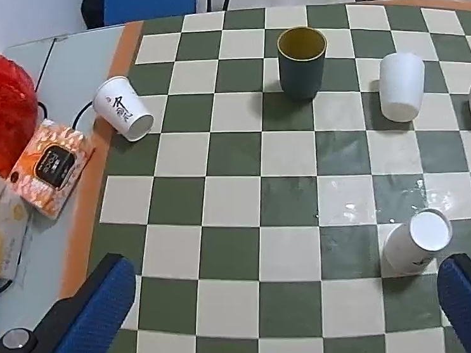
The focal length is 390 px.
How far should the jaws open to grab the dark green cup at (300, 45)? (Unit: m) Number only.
0.064

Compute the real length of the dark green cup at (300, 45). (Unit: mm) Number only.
114

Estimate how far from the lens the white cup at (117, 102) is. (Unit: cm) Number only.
54.7

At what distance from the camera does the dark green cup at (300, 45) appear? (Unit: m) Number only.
0.568

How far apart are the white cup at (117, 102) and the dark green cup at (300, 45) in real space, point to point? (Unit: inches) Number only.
11.4

